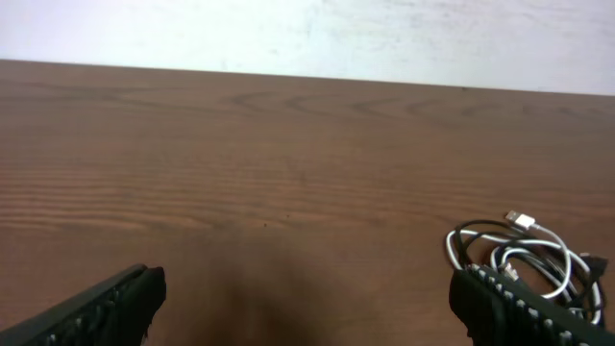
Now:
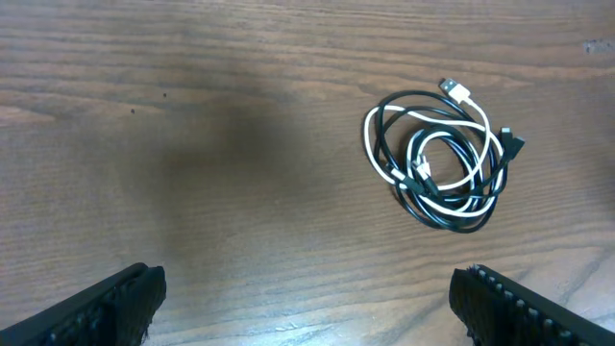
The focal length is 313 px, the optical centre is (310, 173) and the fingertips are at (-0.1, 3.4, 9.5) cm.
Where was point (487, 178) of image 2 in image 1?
[581, 291]
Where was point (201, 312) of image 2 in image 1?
out of view
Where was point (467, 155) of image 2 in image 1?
[551, 271]
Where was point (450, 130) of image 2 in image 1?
[526, 246]
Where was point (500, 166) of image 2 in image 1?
[591, 281]
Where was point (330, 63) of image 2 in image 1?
[408, 201]
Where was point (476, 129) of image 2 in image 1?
[550, 246]
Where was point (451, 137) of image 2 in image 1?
[529, 254]
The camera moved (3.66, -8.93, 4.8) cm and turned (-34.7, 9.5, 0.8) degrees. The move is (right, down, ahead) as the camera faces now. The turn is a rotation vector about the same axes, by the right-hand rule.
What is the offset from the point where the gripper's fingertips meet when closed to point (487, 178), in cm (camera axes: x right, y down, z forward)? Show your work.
In image 1: (581, 291)
Lens distortion: small
Without the rotation = (581, 291) rotated by (34.7, -9.5, -0.8) degrees = (495, 89)
Shift in y = 89 − 178 = -89 px
Pixels from centre = 89 − 173 = -84 px
Depth = (focal length × move down − pixels from centre × move ahead) / shift = (313 × (-8.93) − (-84) × 4.8) / (-89) = (-2795.09 − (-403.2)) / (-89) = -2391.89 / (-89) = 26.9 cm
Right of the camera ≈ 15.4 cm
Down from the camera ≈ 0.4 cm
Offset = (right, down, depth) − fingertips = (15.4, 0.4, 26.9) − (-0.1, 3.4, 9.5) = (15.5, -3.0, 17.4) cm
Between the fingers? no
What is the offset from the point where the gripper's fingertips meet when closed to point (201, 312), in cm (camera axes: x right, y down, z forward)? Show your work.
In image 1: out of view, so can't triangulate
Depth ≈ 21.3 cm
Right of the camera ≈ -7.5 cm
Down from the camera ≈ 9.6 cm
Offset = (right, down, depth) − fingertips = (-7.5, 9.6, 21.3) − (-0.1, 3.4, 9.5) = (-7.4, 6.2, 11.8) cm
Between the fingers? no
